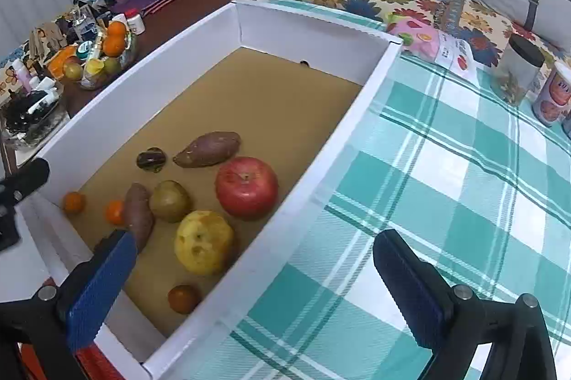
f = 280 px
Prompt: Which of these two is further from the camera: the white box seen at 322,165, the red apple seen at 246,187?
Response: The red apple.

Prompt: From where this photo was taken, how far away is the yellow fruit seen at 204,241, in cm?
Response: 25.5 centimeters.

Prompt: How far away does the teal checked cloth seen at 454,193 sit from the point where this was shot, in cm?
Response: 29.2 centimeters.

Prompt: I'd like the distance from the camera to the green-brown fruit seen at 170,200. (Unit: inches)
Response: 11.8 inches.

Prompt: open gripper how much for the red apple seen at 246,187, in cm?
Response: 6.6 centimeters.

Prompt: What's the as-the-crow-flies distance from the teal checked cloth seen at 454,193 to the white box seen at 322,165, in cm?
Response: 21.3 centimeters.

